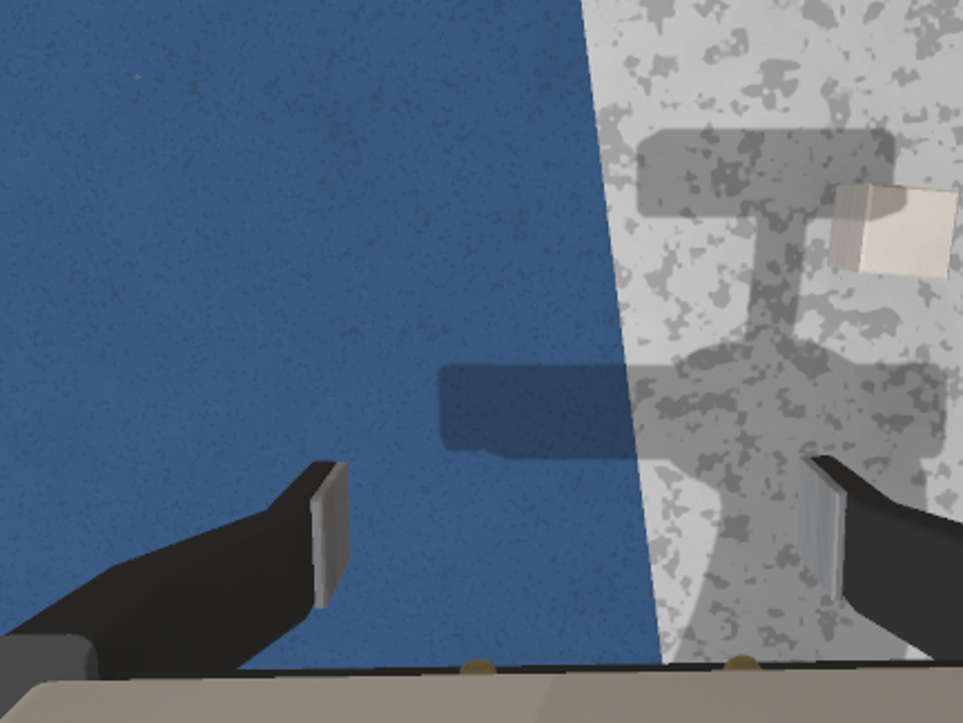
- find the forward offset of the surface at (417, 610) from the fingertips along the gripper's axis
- 0.118 meters
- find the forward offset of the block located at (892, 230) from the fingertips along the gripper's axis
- 0.085 meters
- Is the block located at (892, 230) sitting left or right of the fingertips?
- right
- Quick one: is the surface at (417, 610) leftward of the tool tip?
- yes
